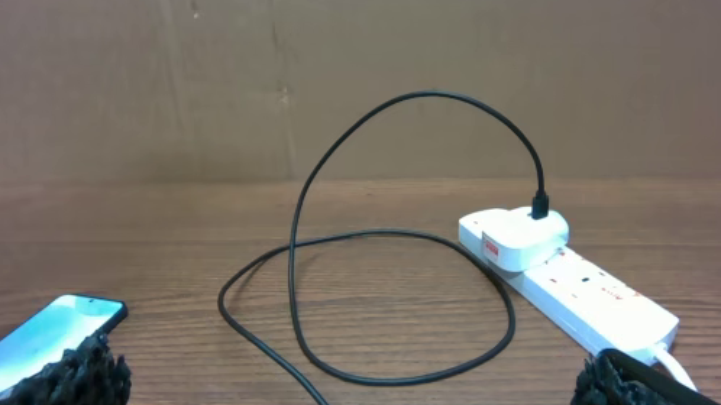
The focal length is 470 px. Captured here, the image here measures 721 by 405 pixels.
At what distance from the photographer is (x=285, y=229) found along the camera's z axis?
20.81 inches

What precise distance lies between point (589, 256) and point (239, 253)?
0.343 m

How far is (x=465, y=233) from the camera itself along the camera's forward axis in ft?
1.447

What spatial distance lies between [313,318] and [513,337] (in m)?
0.157

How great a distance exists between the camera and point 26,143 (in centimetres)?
67.8

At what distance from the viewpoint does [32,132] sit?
2.194 feet

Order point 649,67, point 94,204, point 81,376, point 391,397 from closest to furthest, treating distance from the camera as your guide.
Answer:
1. point 81,376
2. point 391,397
3. point 649,67
4. point 94,204

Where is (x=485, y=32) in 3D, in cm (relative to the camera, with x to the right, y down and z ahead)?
(14.6, -19.7, 54.2)

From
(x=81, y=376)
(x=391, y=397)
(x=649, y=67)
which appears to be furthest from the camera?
(x=649, y=67)

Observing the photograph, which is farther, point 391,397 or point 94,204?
point 94,204

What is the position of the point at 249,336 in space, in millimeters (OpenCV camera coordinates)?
(-83, 100, 353)

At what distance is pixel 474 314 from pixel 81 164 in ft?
1.969

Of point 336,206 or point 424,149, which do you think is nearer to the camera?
point 336,206

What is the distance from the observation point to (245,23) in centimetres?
57.1

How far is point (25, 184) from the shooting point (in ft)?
2.309

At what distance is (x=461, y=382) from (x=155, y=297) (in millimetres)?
281

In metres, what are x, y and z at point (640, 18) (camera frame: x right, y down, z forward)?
(0.312, -0.206, 0.515)

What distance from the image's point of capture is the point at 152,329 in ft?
1.278

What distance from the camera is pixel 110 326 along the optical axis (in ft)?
1.278

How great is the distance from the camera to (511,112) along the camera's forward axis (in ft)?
1.897

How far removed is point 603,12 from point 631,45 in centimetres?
5.3

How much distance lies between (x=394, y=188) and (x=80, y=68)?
1.459ft

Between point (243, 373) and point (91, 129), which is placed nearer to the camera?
point (243, 373)
